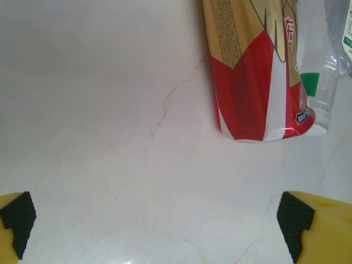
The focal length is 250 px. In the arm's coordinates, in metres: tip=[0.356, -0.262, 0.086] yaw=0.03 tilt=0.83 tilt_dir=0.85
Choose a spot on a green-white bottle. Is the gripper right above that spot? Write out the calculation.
Green-white bottle: pixel (327, 55)
Going straight down, the gripper lands at: (86, 181)
Gap right in the picture ≈ 0.228 m
Gap up in the picture ≈ 0.108 m
Picture right, in the arm's axes = (cos(yaw), sin(yaw)) = (cos(0.03), sin(0.03)) = (1.000, 0.030)
Picture up, in the arm's axes = (-sin(yaw), cos(yaw)) = (-0.030, 1.000)
Move = gap right × picture right + gap up × picture up = 0.228 × (1.000, 0.030) + 0.108 × (-0.030, 1.000) = (0.225, 0.115) m
New position = tip + move = (0.356, -0.262) + (0.225, 0.115) = (0.581, -0.147) m
Length of the move = √(0.225² + 0.115²) = 0.253 m
Lined up (within 0.02 m)? 0.253 ≥ 0.02, so no
